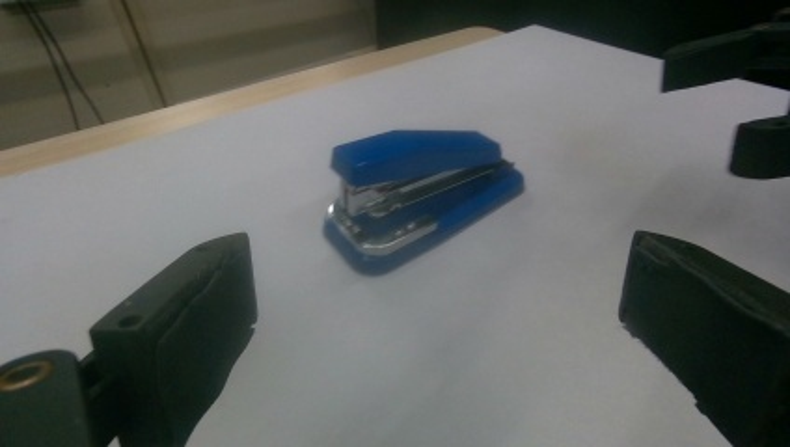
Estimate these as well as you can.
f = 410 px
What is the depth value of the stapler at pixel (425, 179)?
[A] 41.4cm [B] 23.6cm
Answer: B
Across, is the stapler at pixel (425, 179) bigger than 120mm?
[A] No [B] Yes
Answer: A
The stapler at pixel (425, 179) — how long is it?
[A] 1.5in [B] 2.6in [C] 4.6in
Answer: C
